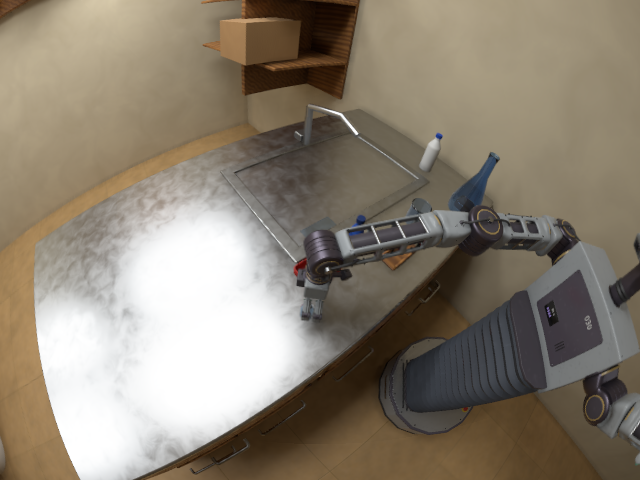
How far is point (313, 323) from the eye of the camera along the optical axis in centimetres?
71.7

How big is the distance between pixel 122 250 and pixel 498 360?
1.315 m

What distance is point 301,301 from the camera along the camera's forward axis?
75.5 centimetres

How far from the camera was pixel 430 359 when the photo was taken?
1009 mm

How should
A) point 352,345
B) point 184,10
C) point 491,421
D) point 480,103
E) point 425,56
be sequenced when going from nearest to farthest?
point 352,345, point 480,103, point 425,56, point 491,421, point 184,10

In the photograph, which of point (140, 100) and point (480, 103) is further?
point (140, 100)

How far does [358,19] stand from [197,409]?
207.1 cm

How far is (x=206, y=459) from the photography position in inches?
39.21

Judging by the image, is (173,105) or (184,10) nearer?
(184,10)

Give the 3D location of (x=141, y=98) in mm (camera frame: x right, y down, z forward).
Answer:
(-1822, -1444, 1936)

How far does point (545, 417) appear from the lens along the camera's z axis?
1193mm

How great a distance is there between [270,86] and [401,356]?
202.3 centimetres

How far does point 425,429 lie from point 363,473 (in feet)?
1.508

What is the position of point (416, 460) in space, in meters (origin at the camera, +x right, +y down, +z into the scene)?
(0.587, 1.340, 1.100)

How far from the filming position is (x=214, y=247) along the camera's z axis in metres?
0.831

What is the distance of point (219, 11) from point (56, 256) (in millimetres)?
2625

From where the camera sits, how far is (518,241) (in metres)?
0.557

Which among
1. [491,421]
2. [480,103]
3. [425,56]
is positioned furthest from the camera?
[491,421]

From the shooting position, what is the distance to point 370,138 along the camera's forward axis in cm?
139.9

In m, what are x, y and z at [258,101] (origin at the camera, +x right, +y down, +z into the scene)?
(-0.712, -1.604, 2.661)

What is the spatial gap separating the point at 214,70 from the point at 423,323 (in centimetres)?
316.7

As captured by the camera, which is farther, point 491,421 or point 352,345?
point 491,421

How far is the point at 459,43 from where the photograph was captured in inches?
35.72
